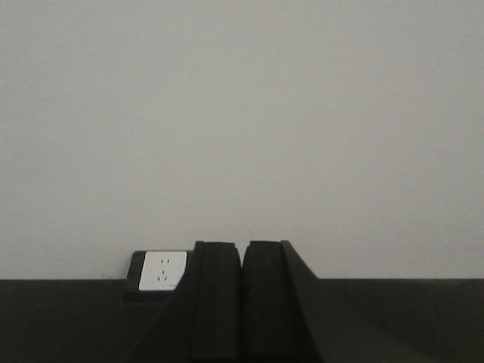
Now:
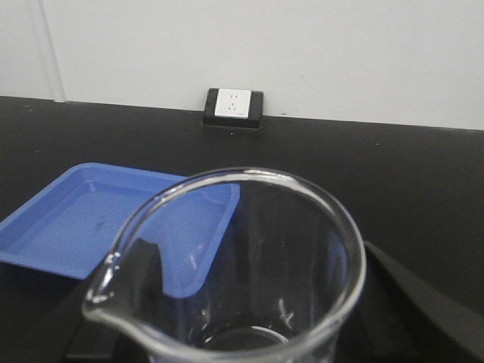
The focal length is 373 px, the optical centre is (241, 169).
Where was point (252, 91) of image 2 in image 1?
[189, 252]
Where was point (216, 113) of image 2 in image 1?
[141, 287]
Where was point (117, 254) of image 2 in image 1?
out of view
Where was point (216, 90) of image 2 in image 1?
[143, 254]
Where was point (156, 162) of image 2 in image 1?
out of view
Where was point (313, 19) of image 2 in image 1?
[252, 169]
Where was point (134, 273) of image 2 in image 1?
out of view
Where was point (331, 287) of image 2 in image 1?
out of view
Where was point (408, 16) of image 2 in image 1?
[355, 162]
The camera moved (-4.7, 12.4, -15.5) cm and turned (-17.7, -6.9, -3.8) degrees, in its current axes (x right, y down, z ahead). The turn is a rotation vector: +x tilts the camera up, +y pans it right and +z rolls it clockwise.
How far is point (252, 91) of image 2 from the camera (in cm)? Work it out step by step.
Same point in image 1: (189, 252)
Lens distortion: small
Without the rotation = (189, 252) rotated by (17.7, 6.9, 3.8) degrees = (234, 133)
Parallax in y = 133 - 91 = 42 px
Pixels from centre = 133 - 169 = -36 px
Depth = (focal length * move down - pixels from centre * move ahead) / parallax = (373 * 12.4 - (-36) * (-15.5)) / 42 = (4625.2 - 558) / 42 = 4067.2 / 42 = 96.8 cm
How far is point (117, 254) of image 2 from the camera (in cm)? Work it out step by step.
Same point in image 1: out of view, so can't triangulate
Depth ~ 10.4 cm
